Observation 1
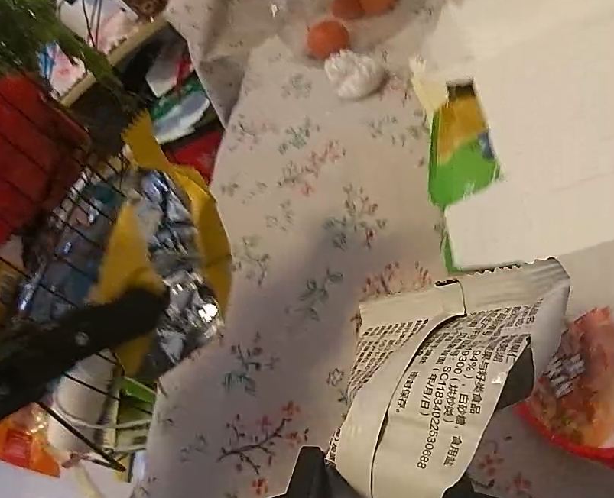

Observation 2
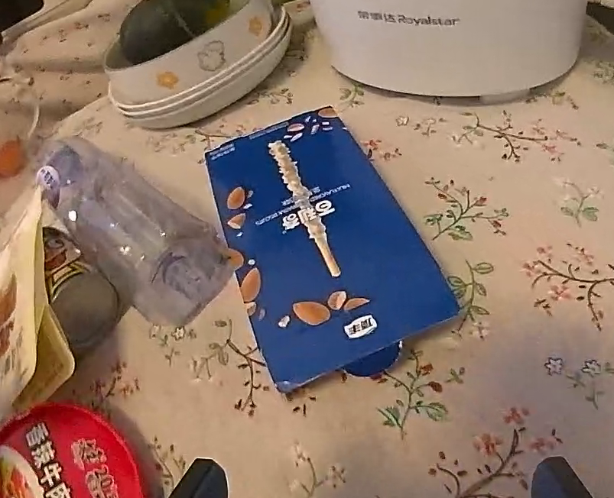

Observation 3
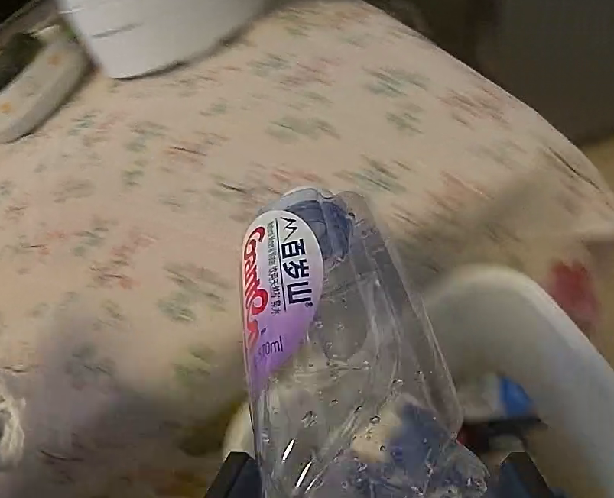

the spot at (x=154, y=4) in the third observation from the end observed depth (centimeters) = 70
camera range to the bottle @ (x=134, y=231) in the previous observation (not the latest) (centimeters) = 25
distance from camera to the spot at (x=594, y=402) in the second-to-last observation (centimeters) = 17
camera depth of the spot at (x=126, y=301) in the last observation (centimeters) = 29
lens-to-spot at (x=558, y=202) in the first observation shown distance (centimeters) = 15
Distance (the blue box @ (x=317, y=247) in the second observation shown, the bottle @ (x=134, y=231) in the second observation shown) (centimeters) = 10
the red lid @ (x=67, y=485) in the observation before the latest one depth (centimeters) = 19
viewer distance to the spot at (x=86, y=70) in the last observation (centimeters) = 55
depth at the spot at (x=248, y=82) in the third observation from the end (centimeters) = 52
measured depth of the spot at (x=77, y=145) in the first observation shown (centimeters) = 39
